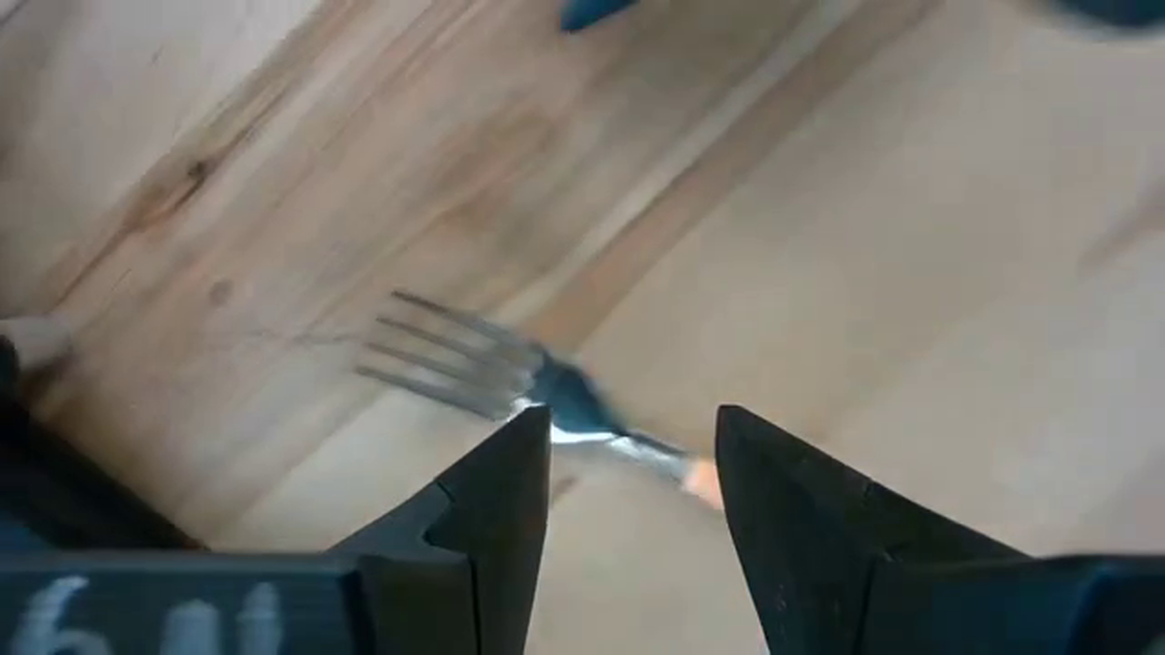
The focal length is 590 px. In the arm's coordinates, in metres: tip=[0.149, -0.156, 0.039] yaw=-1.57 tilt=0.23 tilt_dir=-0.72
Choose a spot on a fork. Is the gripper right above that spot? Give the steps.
Fork: at (503, 375)
Going straight down, the gripper lands at: (595, 371)
Gap right in the image ≈ -0.025 m
Gap up in the image ≈ 0.000 m
Image right, in the arm's axes = (cos(yaw), sin(yaw)) = (cos(-1.57), sin(-1.57)) = (0.001, -1.000)
Image up, in the arm's axes = (-sin(yaw), cos(yaw)) = (1.000, 0.001)
Move = gap right × image right + gap up × image up = -0.025 × (0.001, -1.000) + 0.000 × (1.000, 0.001) = (0.000, 0.025) m
Target = tip + move = (0.149, -0.156) + (0.000, 0.025) = (0.149, -0.131) m
Distance to move = √(0.000² + 0.025²) = 0.025 m
Lined up (within 0.02 m)? 0.025 ≥ 0.02, so no
